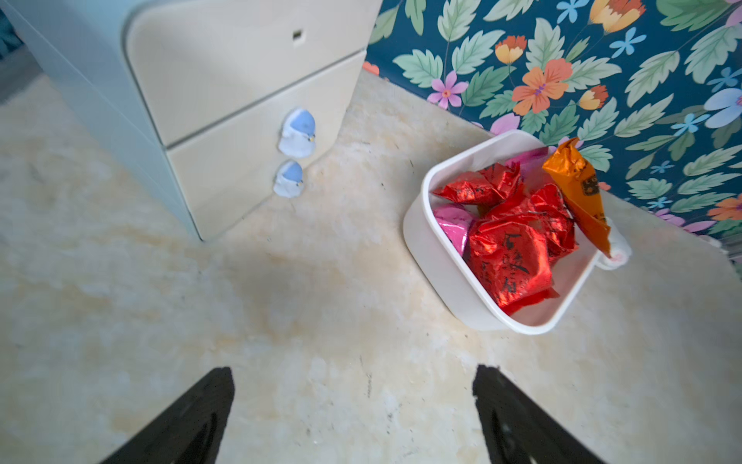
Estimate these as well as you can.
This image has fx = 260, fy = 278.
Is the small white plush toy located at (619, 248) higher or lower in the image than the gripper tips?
higher
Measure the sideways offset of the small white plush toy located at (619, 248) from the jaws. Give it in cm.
right 34.2 cm
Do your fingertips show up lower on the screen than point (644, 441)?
no
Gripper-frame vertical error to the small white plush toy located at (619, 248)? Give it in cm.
down 8.3 cm
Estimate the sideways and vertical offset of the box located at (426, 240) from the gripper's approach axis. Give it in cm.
right 6.1 cm, then down 2.7 cm
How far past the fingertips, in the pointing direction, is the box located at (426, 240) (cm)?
14.9 cm
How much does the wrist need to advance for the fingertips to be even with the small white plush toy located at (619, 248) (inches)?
9.2 in
